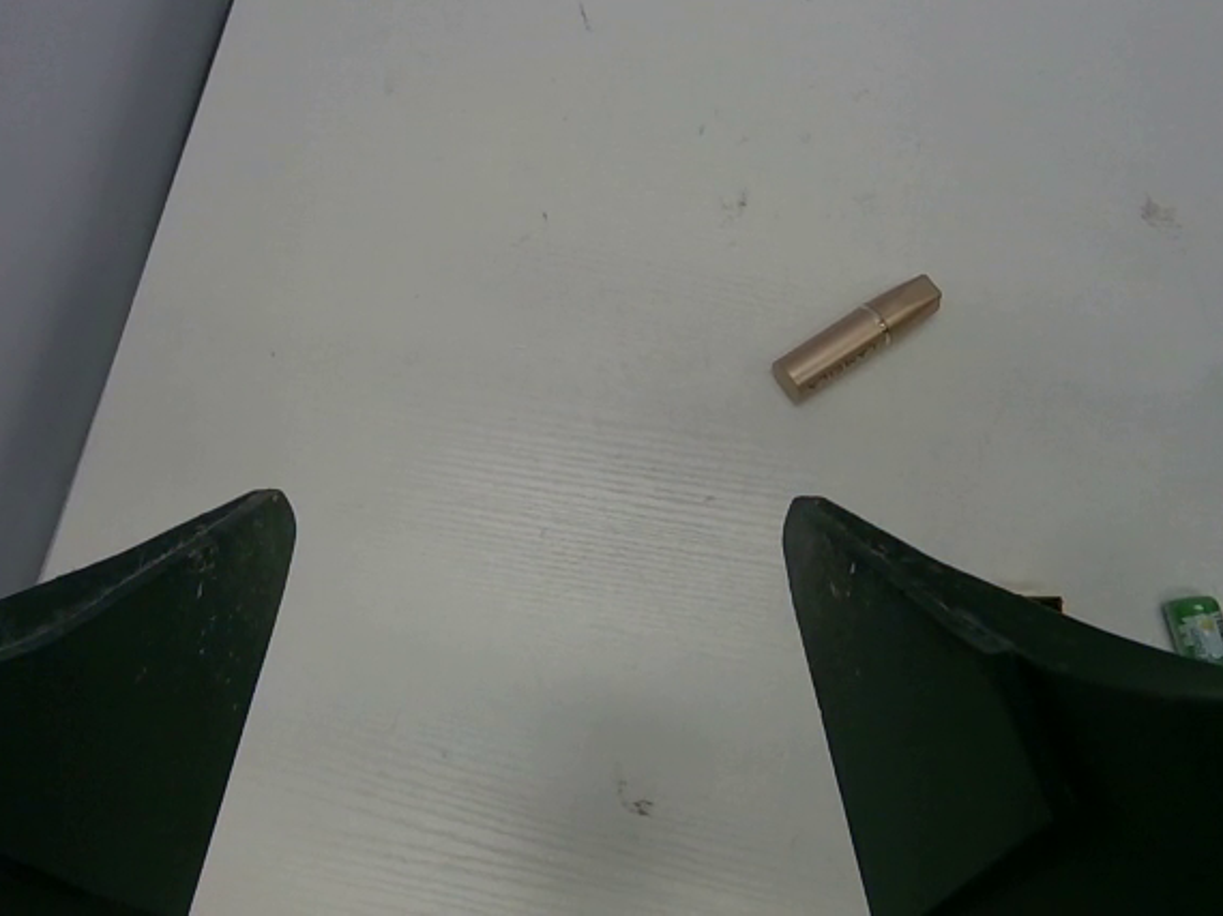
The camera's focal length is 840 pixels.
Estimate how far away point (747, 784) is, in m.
0.340
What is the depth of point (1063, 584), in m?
0.349
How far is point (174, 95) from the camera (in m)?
0.454
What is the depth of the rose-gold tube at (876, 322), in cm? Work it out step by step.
True size ≈ 8.3 cm
Endpoints: (779, 386), (935, 284)
Size in pixels = sqrt((935 - 779)^2 + (386 - 284)^2) = 186 px
Depth = focal length * true size / size in pixels = 840 * 8.3 / 186 = 37.5 cm
